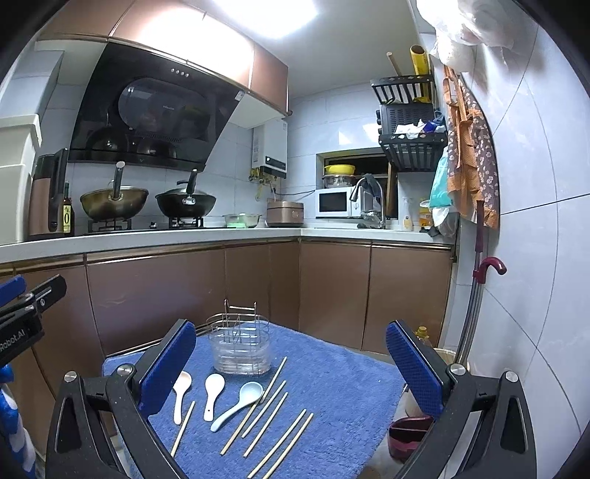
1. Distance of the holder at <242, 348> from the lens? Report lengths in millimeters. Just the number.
472
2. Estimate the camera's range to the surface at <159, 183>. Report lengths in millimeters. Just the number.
1139
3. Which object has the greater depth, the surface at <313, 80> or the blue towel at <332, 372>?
surface at <313, 80>
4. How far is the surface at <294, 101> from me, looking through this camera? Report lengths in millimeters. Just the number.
1935
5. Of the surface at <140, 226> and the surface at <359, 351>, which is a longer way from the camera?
surface at <359, 351>
